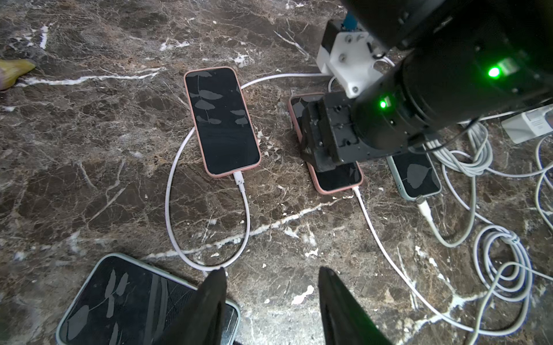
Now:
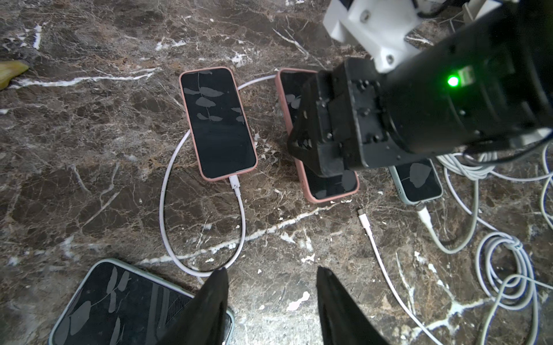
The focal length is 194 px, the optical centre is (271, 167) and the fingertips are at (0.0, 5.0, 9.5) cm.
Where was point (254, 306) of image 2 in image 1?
[260, 299]
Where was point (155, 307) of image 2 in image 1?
[163, 301]
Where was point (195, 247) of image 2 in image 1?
[200, 242]
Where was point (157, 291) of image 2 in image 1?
[165, 284]
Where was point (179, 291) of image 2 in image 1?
[186, 285]
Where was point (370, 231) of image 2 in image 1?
[372, 226]
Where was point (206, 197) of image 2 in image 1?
[211, 192]
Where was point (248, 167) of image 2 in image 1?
[252, 164]
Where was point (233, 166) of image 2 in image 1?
[237, 163]
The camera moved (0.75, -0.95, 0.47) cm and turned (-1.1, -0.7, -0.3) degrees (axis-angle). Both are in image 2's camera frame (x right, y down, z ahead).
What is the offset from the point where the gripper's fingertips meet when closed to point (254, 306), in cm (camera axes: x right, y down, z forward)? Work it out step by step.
Match in image 1: (260, 299)
Lens distortion: small, but non-square pixels can throw off triangulation
Depth by eye ≈ 21.2 cm
Right of the camera ≈ -1.8 cm
Down from the camera ≈ 14.3 cm
Offset = (right, down, depth) - fingertips = (-1.8, 14.3, 21.2) - (0.0, 5.0, 9.5) = (-1.8, 9.3, 11.7) cm
Would the fingertips close on that exact spot? no
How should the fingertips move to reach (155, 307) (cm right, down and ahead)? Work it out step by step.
Match in image 1: (163, 301)
Lens distortion: small
With the camera's turn undone = (163, 301) rotated by (1.1, 0.7, 0.3) degrees = (167, 294)
Shift in y = 294 - 307 = -13 px
Pixels from centre = 294 - 167 = 127 px
Depth = (focal length × move down - pixels from centre × move ahead) / shift = (194 × (-0.95) - 127 × 0.47) / (-13) = (-184.3 - 59.69) / (-13) = -243.99 / (-13) = 18.8 cm
Right of the camera ≈ -11.3 cm
Down from the camera ≈ 12.8 cm
Offset = (right, down, depth) - fingertips = (-11.3, 12.8, 18.8) - (0.0, 5.0, 9.5) = (-11.3, 7.8, 9.3) cm
Would the fingertips close on that exact spot? no
